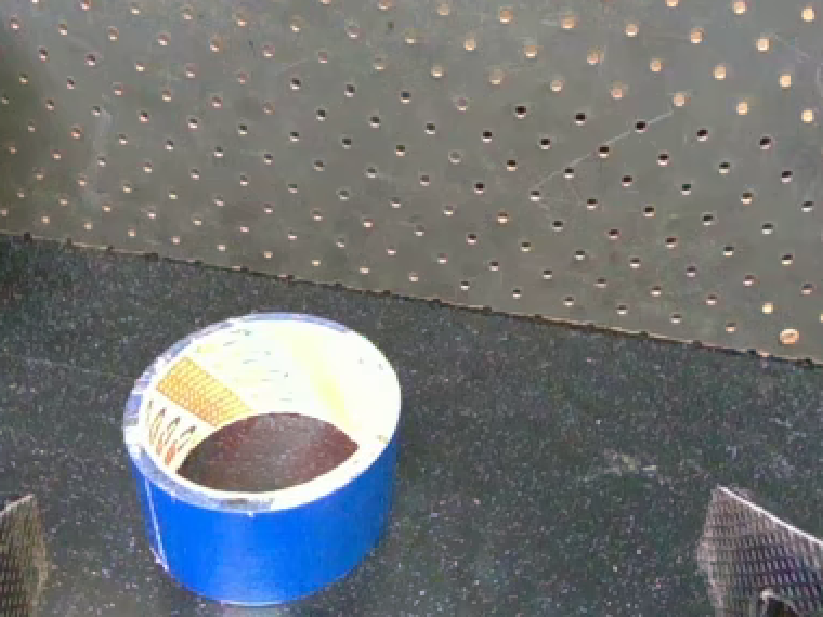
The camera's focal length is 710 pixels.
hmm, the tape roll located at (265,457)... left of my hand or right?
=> left
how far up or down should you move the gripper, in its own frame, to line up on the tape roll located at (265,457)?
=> down: 114 mm
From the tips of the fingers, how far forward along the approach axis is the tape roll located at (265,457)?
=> roughly 135 mm
